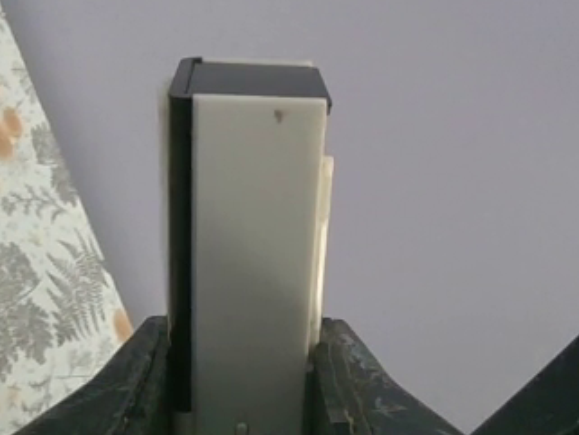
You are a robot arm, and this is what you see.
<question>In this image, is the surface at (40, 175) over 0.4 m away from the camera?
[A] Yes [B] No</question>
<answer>[A]</answer>
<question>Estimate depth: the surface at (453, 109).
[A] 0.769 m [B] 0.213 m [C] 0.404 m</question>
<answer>[A]</answer>
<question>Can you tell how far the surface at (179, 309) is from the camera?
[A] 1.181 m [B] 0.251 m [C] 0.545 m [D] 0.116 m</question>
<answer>[D]</answer>
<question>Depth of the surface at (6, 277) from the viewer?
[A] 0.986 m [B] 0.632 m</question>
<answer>[B]</answer>
